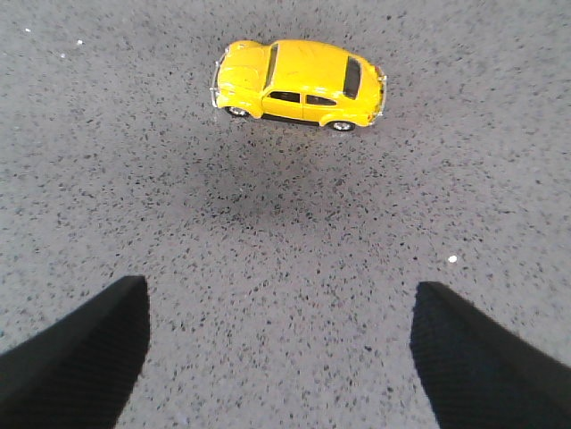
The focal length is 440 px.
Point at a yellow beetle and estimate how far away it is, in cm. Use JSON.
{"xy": [298, 80], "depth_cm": 25.6}
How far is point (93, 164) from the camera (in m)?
0.292
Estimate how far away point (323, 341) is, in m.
0.257
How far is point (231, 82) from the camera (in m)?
0.273
